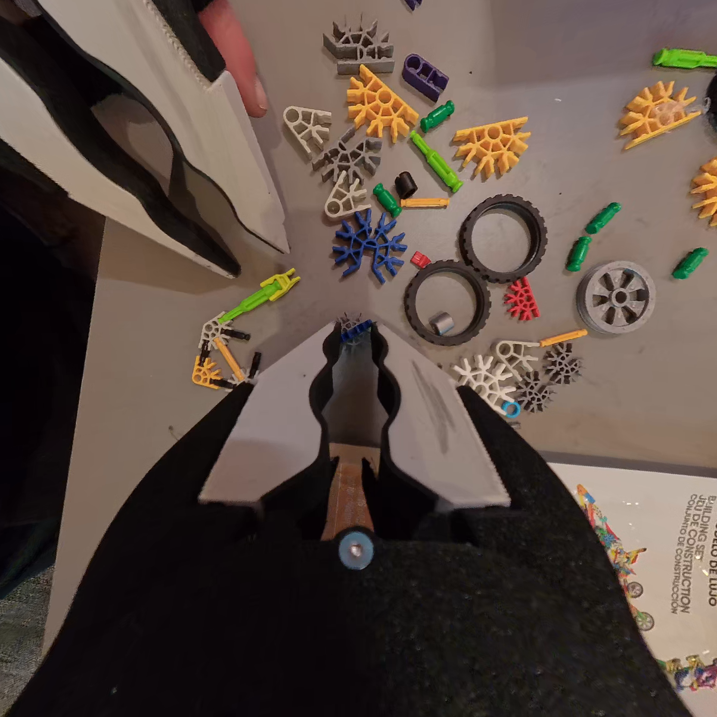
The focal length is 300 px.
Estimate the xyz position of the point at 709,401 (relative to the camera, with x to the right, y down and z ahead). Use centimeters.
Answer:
(19.8, 2.4, 17.0)

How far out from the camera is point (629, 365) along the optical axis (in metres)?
0.17

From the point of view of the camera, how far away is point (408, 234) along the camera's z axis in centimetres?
16.1

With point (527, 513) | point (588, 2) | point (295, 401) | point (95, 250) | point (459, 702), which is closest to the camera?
point (459, 702)

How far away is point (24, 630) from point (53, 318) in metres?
1.34

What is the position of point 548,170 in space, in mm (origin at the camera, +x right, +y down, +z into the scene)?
(102, -100, 161)

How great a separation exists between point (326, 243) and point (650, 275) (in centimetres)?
17.8

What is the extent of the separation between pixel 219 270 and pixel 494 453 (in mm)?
141

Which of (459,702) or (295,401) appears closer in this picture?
(459,702)

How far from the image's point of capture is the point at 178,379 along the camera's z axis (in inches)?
6.31

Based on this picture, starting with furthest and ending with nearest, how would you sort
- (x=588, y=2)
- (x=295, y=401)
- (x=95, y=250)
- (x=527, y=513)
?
(x=95, y=250) > (x=588, y=2) > (x=295, y=401) > (x=527, y=513)

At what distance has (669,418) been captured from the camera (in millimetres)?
170

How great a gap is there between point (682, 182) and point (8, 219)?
1.460ft

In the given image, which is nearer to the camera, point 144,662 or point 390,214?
point 144,662

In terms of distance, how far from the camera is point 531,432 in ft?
0.55

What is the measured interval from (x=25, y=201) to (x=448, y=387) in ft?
1.18

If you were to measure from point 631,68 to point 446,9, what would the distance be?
102 millimetres

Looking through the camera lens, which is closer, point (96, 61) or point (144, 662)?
point (144, 662)

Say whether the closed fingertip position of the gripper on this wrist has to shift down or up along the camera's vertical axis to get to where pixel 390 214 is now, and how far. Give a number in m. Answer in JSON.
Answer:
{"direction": "up", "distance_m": 0.061}

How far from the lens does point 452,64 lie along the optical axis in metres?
0.16

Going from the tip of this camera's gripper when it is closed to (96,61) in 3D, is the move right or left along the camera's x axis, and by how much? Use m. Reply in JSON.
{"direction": "left", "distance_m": 0.071}

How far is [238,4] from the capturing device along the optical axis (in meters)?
0.15

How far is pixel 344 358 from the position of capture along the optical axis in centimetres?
16.3

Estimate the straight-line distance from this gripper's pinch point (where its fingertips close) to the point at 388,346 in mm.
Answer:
40

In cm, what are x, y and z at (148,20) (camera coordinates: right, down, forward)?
(-5.3, -8.5, 7.5)

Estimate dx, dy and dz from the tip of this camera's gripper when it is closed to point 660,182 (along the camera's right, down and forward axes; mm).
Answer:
(162, -80, 10)

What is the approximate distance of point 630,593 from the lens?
0.17m
